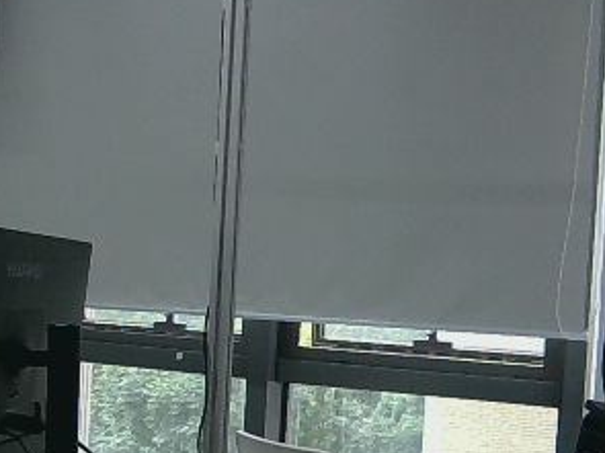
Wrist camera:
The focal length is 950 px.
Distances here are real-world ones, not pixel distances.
straight-line distance the spot at pixel column 450, row 107 to the spot at pixel column 517, row 195: 0.29 m
depth of the spot at pixel column 402, row 107: 2.58 m
the spot at pixel column 450, row 107 camera distance: 2.55 m
